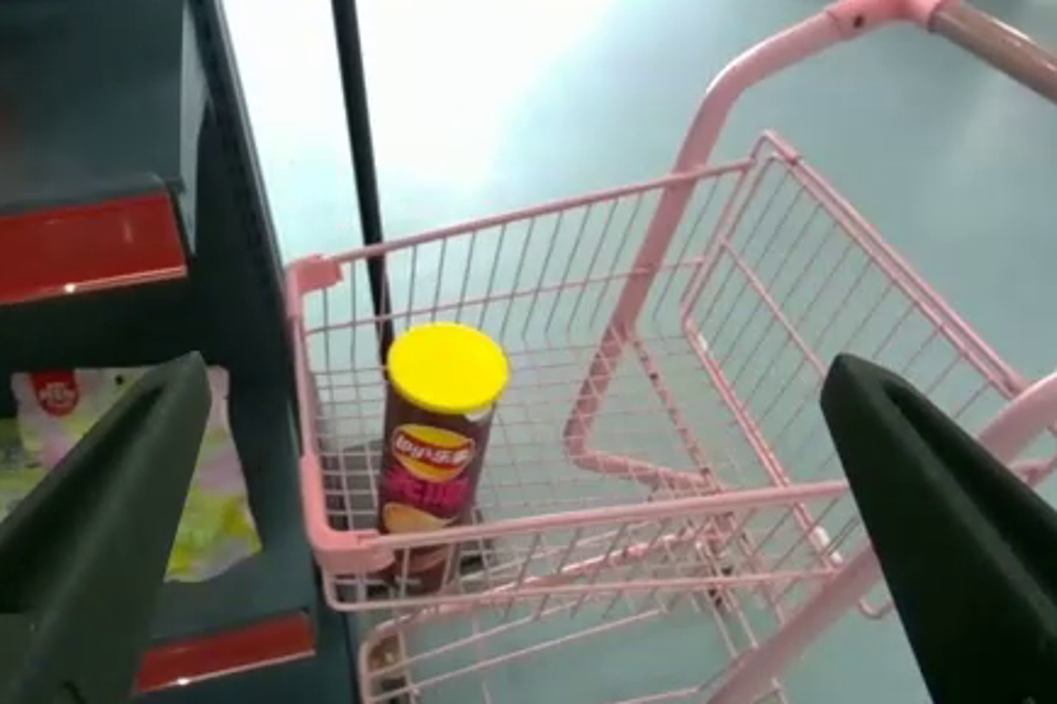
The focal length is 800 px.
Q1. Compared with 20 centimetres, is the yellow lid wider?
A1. No.

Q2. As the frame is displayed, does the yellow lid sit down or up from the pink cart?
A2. Up.

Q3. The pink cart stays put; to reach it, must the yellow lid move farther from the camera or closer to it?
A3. Farther.

